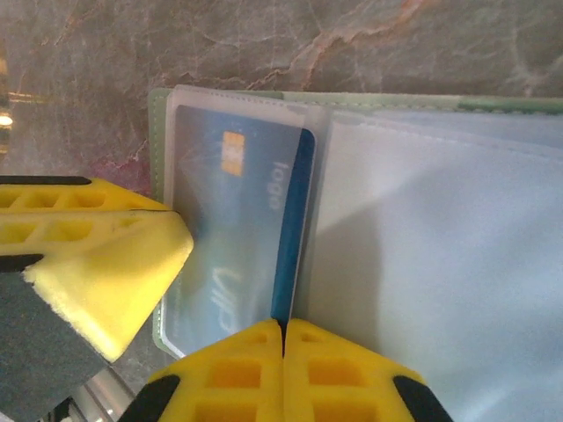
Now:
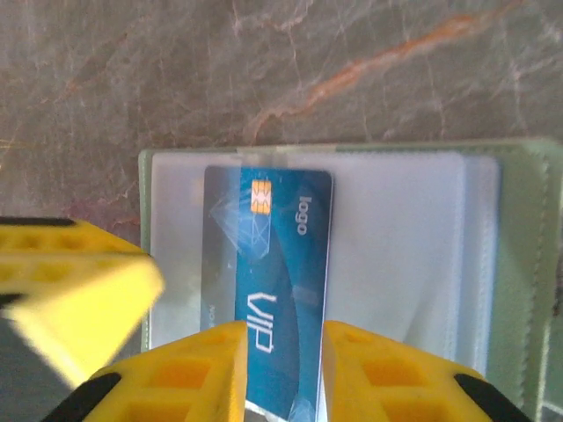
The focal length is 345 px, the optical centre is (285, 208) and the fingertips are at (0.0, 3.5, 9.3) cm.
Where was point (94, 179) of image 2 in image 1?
[101, 138]
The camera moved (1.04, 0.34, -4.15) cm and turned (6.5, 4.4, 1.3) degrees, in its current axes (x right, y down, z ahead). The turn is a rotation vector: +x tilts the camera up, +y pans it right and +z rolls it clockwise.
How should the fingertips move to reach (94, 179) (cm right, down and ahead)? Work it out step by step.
Match in image 1: (101, 138)
Lens distortion: small
Without the rotation = (101, 138) rotated by (-6.5, -4.4, -1.3) degrees = (68, 180)
Parallax in x = 68 - 94 = -26 px
Pixels from centre = 68 - 285 = -217 px
Depth = (focal length * move right - pixels from centre * move ahead) / parallax = (345 * 1.04 - (-217) * (-4.15)) / (-26) = (358.8 - 900.55) / (-26) = -541.75 / (-26) = 20.8 cm
Right of the camera = (x - centre x) * depth / focal length = (94 - 285) * 20.8 / 345 = -11.5 cm
Down from the camera = (y - centre y) * depth / focal length = (179 - 208) * 20.8 / 345 = -1.7 cm
From the fingertips = (right, down, depth) - fingertips = (-11.5, -1.7, 20.8) - (0.0, 3.5, 9.3) = (-11.5, -5.2, 11.5) cm
Between the fingers? no
